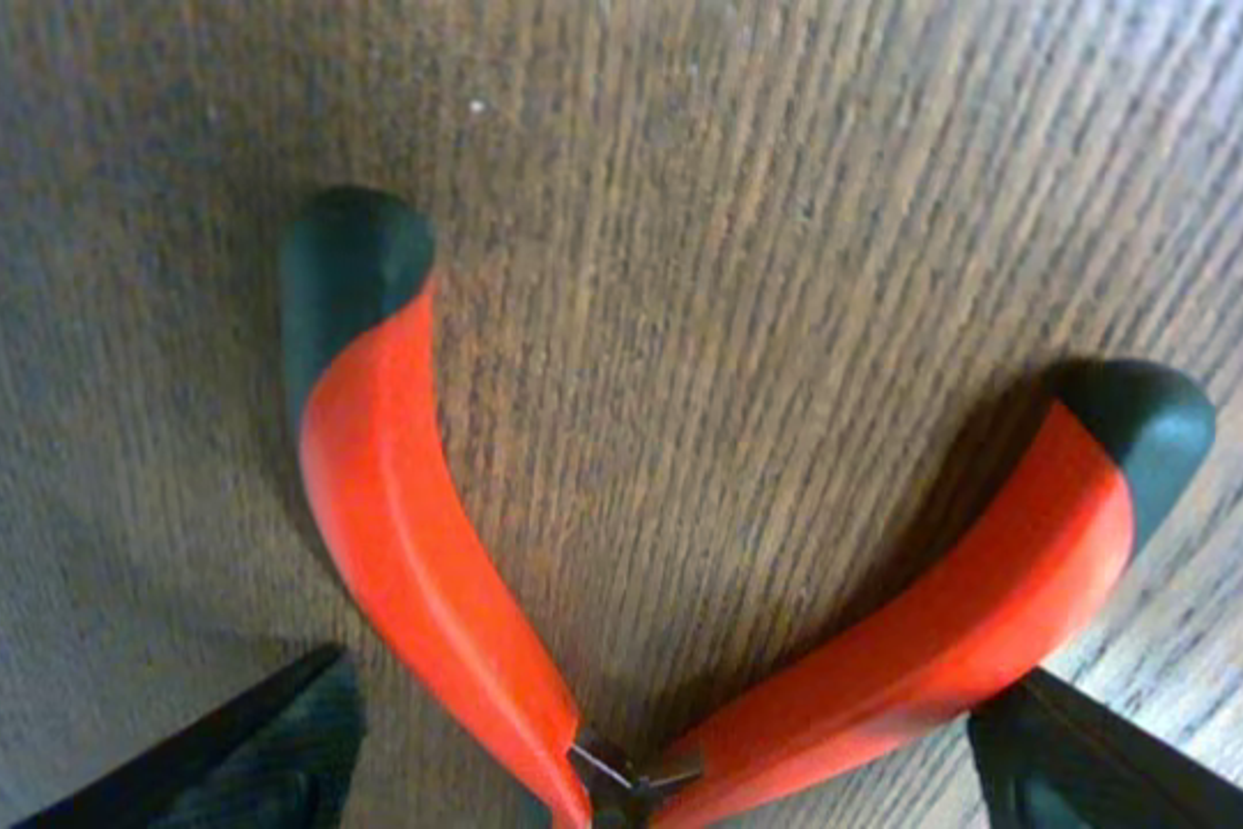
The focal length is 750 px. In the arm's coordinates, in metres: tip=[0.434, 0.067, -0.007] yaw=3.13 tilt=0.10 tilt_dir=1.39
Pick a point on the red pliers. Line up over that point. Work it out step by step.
Red pliers: pixel (1018, 586)
Going straight down, the gripper lands at: (655, 674)
Gap right in the image ≈ 0.038 m
Gap up in the image ≈ 0.024 m
Image right, in the arm's axes = (cos(yaw), sin(yaw)) = (cos(3.13), sin(3.13)) = (-1.000, 0.012)
Image up, in the arm's axes = (-sin(yaw), cos(yaw)) = (-0.012, -1.000)
Move = gap right × image right + gap up × image up = 0.038 × (-1.000, 0.012) + 0.024 × (-0.012, -1.000) = (-0.038, -0.024) m
New position = tip + move = (0.434, 0.067) + (-0.038, -0.024) = (0.396, 0.043) m
Distance to move = √((-0.038)² + (-0.024)²) = 0.045 m
Lined up before the move (within 0.02 m)? 0.045 ≥ 0.02, so no
